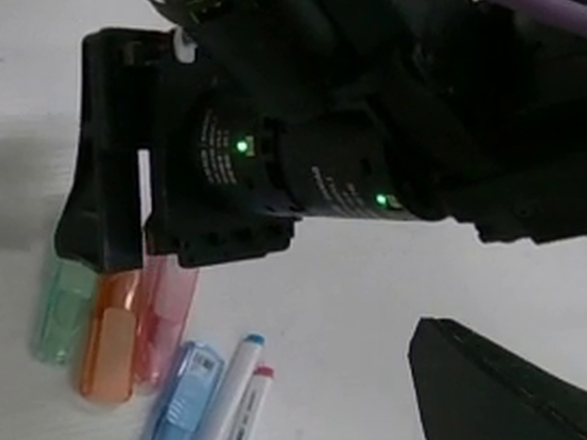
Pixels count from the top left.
Q1. Tell me by how much pixel x=399, y=267 is farther from the camera than pixel x=263, y=380.
A1. 10.0cm.

Q2. Range to pixel x=154, y=115?
A2. 33.7cm.

Q3. Give me the range from the camera to pixel x=505, y=161.
A3. 24.7cm.

Q4. How far is pixel x=161, y=189 from me, looking through this camera?
A4. 33.7cm.

Q5. what depth is pixel x=24, y=404 at
A5. 40.0cm.

Q6. Can you tell how far pixel x=397, y=211 is from the camera?
A6. 28.5cm.

